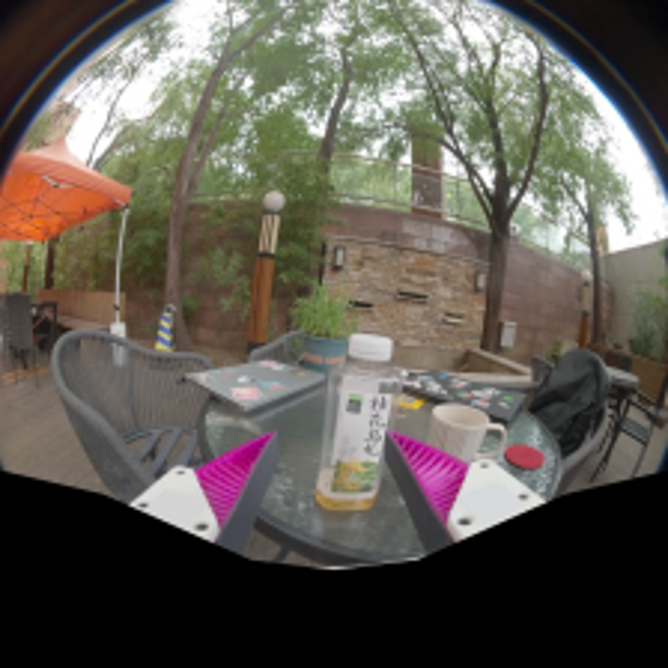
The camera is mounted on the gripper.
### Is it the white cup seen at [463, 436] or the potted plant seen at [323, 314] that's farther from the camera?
potted plant

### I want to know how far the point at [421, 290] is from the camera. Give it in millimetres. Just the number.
3614

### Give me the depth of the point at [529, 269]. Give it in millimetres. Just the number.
3544

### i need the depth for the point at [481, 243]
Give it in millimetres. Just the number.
3580

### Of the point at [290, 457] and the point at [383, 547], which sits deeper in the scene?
point at [290, 457]

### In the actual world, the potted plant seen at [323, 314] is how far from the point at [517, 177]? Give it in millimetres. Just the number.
4545

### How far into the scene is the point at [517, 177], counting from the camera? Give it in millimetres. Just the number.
2915

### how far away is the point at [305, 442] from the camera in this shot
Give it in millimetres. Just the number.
388

